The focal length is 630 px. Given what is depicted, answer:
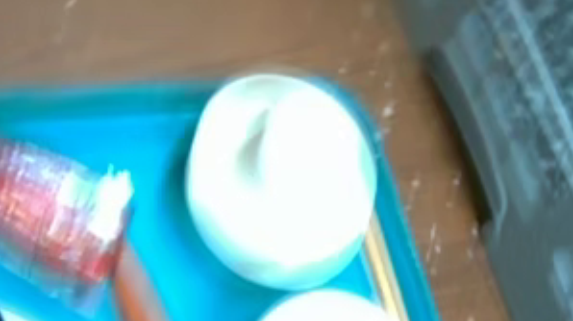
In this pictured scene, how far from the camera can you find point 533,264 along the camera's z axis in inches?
17.64

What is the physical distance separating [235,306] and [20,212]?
5.25 inches

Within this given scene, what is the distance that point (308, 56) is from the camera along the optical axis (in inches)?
19.21

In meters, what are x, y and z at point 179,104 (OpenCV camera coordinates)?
(-0.070, -0.038, 0.417)

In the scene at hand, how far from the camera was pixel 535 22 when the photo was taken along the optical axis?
0.600 m

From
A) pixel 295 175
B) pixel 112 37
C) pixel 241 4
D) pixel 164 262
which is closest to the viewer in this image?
pixel 295 175

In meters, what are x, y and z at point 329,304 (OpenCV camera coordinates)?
(0.026, 0.083, 0.369)

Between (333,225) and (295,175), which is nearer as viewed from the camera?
(295,175)

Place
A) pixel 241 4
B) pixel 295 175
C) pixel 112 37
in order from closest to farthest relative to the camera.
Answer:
pixel 295 175, pixel 112 37, pixel 241 4

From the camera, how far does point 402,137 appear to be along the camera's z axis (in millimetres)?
495

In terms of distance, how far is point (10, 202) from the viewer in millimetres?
335

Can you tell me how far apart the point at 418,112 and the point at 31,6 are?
30.1 centimetres

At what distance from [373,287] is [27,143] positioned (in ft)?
0.780

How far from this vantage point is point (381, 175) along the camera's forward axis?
0.462 m

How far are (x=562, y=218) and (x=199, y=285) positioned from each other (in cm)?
25.1

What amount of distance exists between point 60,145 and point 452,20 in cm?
30.9

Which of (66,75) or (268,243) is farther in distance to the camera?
(66,75)

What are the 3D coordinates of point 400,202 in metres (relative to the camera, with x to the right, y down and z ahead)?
(0.085, 0.031, 0.465)

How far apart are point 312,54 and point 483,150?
0.153 meters

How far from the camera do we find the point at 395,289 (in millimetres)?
432

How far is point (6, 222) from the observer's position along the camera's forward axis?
1.081ft

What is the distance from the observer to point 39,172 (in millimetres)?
354

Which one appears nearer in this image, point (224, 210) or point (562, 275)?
point (224, 210)
